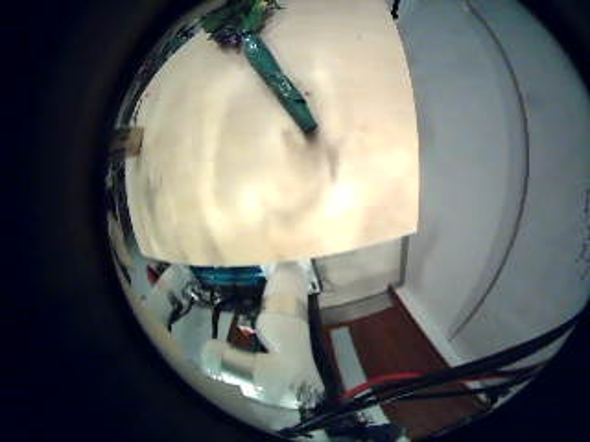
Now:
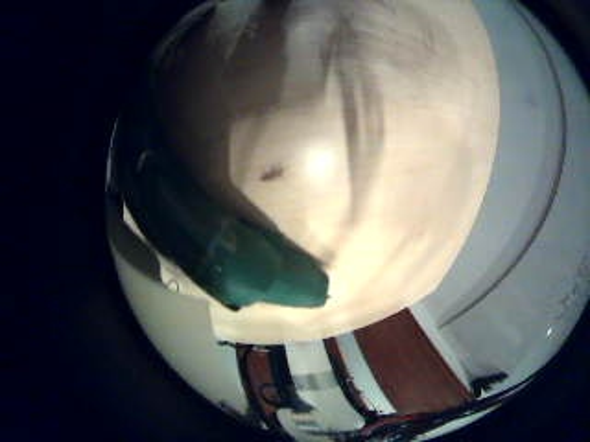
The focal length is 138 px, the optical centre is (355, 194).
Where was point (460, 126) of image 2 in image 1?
[366, 88]
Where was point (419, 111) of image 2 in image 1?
[346, 84]
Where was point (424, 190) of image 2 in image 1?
[353, 107]
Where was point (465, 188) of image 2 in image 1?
[382, 114]
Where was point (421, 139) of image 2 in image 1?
[347, 91]
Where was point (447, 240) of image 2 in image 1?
[385, 146]
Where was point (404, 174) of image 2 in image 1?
[343, 99]
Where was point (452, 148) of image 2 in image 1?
[364, 95]
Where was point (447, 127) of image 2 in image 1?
[359, 89]
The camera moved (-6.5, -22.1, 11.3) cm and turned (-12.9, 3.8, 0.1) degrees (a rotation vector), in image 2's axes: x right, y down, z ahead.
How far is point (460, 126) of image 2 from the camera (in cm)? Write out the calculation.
Match in image 1: (366, 88)
Lens distortion: too large to triangulate
Depth by eye ≈ 7.7 cm
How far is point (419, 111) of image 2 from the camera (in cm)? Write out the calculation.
Match in image 1: (346, 84)
Lens distortion: too large to triangulate
Depth by eye ≈ 6.1 cm
